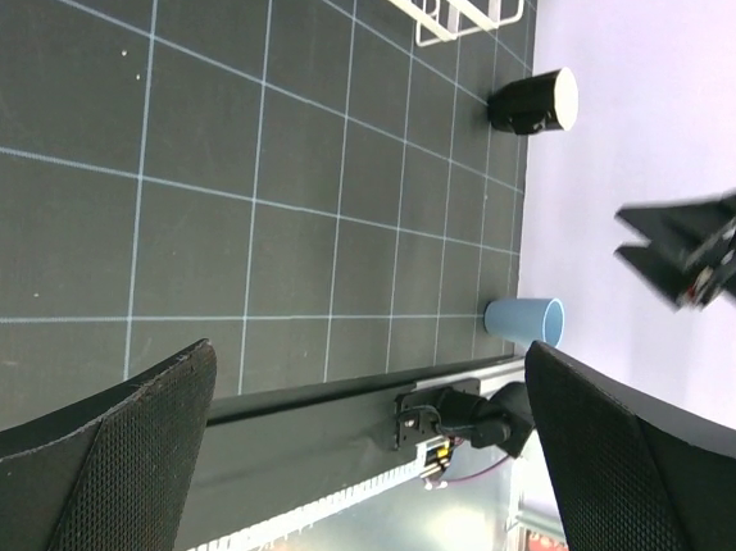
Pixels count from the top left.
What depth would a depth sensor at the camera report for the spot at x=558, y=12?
Roughly 932 mm.

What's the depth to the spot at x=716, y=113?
I'd say 758 mm.

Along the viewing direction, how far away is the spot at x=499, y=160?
The camera is 813 mm from the spot at x=499, y=160.

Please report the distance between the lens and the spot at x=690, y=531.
About 66 mm.

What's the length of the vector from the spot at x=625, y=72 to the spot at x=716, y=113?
They're about 164 mm apart.

